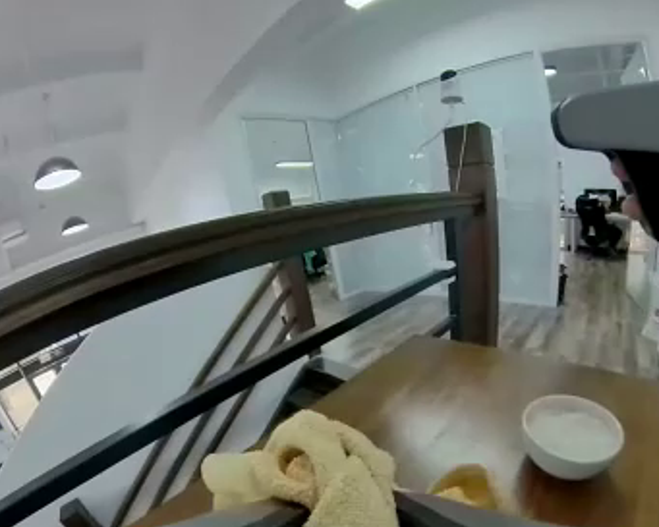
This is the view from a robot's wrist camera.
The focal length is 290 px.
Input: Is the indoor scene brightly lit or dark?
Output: Brightly lit
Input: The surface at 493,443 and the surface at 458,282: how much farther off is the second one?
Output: Around 0.67 m
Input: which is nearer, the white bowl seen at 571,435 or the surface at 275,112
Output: The white bowl seen at 571,435
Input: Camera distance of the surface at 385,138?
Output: Around 3.45 m
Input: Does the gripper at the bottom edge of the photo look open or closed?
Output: It looks closed around the yellowish cloth, though its jaws are mostly hidden.
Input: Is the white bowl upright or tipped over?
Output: Upright
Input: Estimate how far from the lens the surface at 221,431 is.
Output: Around 1.66 m
